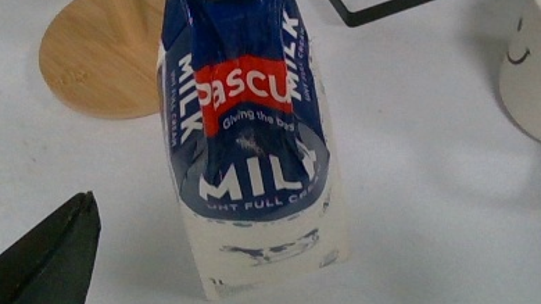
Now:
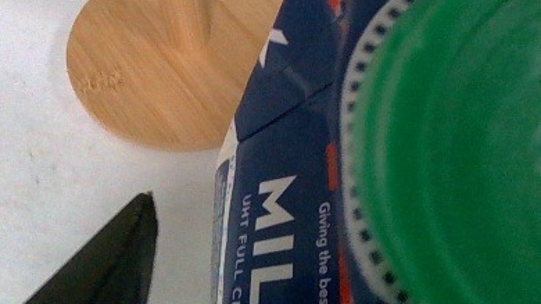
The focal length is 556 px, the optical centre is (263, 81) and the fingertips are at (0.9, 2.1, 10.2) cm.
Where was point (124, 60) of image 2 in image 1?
[85, 60]
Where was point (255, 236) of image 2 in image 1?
[179, 86]
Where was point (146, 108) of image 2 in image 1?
[108, 90]
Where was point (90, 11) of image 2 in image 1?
[52, 32]
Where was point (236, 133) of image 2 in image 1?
[164, 47]
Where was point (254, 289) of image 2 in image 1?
[182, 108]
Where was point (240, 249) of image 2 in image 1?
[173, 96]
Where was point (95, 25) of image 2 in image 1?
[57, 41]
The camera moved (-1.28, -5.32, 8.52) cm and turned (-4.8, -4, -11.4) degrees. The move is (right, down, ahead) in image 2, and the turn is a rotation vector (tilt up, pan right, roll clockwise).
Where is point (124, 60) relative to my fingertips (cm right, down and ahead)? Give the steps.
In image 1: (85, 60)
Lens distortion: small
Corrected for the turn = (85, 60) rotated by (4.8, 4, 11.4) degrees = (137, -16)
Disparity in y = -16 - 60 = -76 px
Pixels from centre = -16 - 81 = -97 px
Depth = (focal length · move down - pixels from centre · move ahead) / disparity = (556 · (-5.32) - (-97) · 8.52) / (-76) = (-2957.92 - (-826.44)) / (-76) = -2131.48 / (-76) = 28.0 cm
Right of the camera = (x - centre x) · depth / focal length = (124 - 263) · 28.0 / 556 = -7.0 cm
Down from the camera = (y - centre y) · depth / focal length = (60 - 81) · 28.0 / 556 = -1.1 cm
Offset = (right, down, depth) - fingertips = (-7.0, -1.1, 28.0) - (0.9, 2.1, 10.2) = (-7.9, -3.2, 17.8) cm
Between the fingers? no
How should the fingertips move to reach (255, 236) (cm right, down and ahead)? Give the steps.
In image 1: (179, 86)
Lens distortion: small
Corrected for the turn = (179, 86) rotated by (4.8, 4, 11.4) degrees = (223, 27)
Disparity in y = 27 - 236 = -209 px
Pixels from centre = 27 - 81 = -54 px
Depth = (focal length · move down - pixels from centre · move ahead) / disparity = (556 · (-5.32) - (-54) · 8.52) / (-209) = (-2957.92 - (-460.08)) / (-209) = -2497.84 / (-209) = 12.0 cm
Right of the camera = (x - centre x) · depth / focal length = (255 - 263) · 12.0 / 556 = -0.2 cm
Down from the camera = (y - centre y) · depth / focal length = (236 - 81) · 12.0 / 556 = 3.3 cm
Offset = (right, down, depth) - fingertips = (-0.2, 3.3, 12.0) - (0.9, 2.1, 10.2) = (-1.1, 1.2, 1.8) cm
Between the fingers? no
